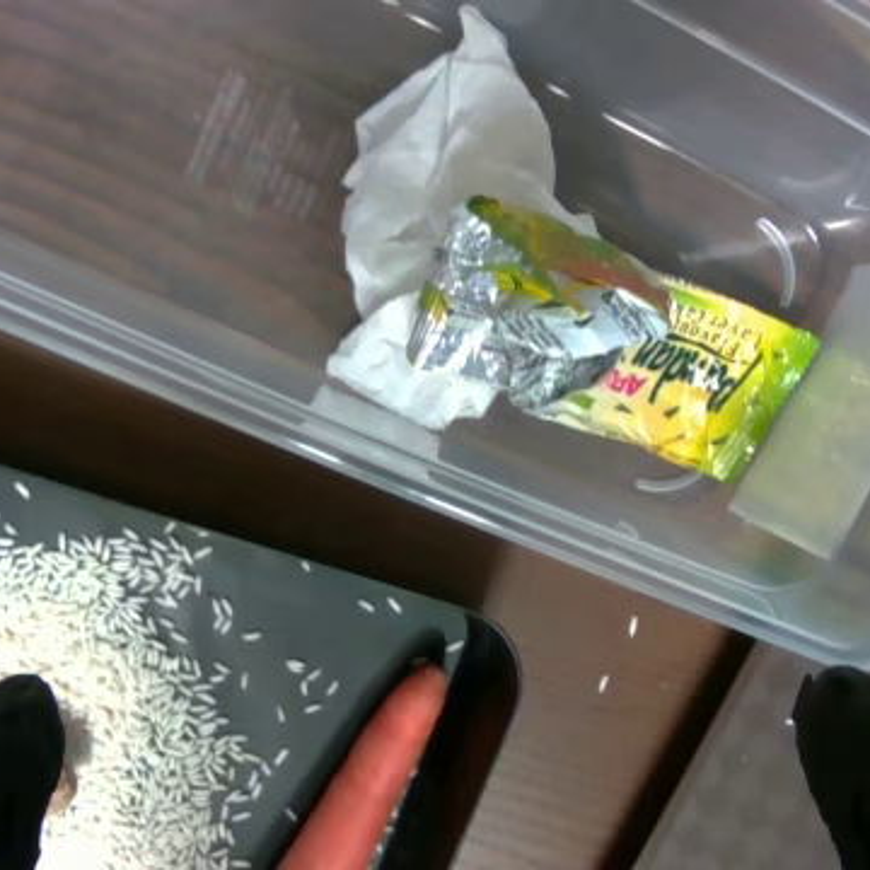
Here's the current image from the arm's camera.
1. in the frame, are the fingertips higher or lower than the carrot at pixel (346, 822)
higher
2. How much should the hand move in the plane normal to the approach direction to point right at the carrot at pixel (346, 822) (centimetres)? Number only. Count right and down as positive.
(-2.7, 15.3)
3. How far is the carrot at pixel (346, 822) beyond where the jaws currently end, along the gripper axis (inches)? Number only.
4.0
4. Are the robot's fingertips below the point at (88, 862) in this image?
no
